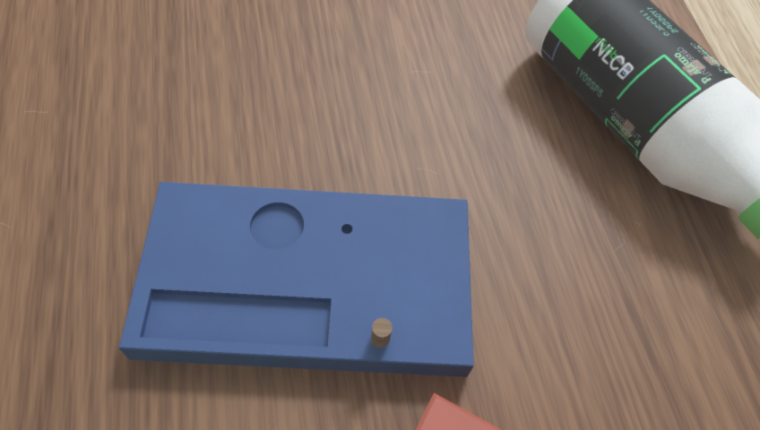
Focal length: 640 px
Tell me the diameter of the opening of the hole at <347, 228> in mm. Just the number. 5
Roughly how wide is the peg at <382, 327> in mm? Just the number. 8
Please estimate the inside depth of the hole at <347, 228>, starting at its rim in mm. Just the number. 4
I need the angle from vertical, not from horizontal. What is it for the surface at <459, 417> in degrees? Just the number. 90
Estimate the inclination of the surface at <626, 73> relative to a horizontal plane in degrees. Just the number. 52
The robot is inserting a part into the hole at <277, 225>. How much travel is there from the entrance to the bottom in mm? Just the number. 4
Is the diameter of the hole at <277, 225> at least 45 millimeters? no
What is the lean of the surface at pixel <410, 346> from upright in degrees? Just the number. 90
